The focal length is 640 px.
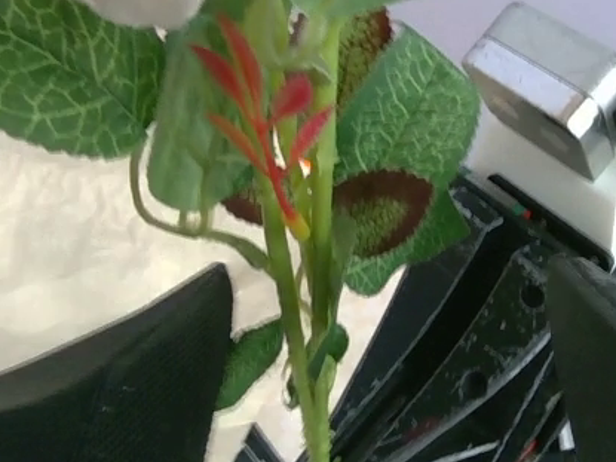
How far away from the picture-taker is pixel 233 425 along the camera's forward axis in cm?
44.7

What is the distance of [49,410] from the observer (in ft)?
0.244

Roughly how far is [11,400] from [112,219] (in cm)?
43.0

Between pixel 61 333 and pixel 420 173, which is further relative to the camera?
pixel 61 333

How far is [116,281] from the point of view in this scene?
0.483 m

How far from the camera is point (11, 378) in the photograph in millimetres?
87

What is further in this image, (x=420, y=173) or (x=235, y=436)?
(x=235, y=436)

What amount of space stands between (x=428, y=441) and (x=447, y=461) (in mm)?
22

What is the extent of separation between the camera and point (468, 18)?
2.337 feet

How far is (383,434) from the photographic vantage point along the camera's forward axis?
19.9 cm

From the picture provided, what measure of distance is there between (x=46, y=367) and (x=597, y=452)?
91 millimetres

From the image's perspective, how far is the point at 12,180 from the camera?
466 millimetres

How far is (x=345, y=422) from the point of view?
0.206 metres

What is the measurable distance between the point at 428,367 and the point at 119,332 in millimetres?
119

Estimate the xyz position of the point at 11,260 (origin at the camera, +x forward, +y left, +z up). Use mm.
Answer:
(450, 191, -18)

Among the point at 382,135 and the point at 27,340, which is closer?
the point at 382,135

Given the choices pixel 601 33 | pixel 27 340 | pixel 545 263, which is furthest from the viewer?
pixel 601 33

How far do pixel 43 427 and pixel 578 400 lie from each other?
0.094 meters

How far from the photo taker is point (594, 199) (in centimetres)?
18.0

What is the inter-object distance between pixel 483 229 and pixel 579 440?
0.263 ft

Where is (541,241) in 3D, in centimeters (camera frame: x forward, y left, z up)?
(18.6, -7.0, -0.3)

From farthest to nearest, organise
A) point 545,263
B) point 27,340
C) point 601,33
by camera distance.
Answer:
point 601,33 > point 27,340 > point 545,263

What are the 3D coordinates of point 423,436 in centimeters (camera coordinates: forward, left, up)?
(19.4, -3.5, -6.2)
